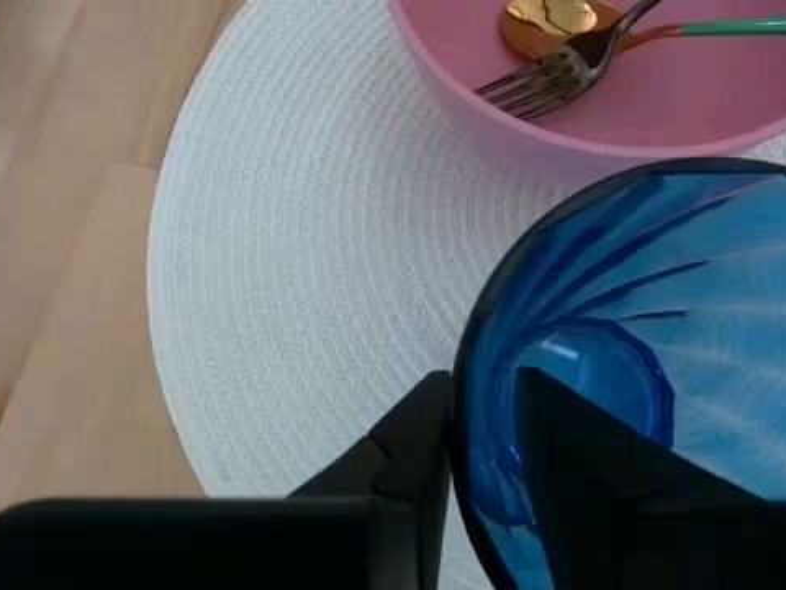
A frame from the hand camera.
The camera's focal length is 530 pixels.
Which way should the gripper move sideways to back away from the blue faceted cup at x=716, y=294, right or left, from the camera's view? left
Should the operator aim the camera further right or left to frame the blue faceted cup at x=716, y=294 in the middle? right
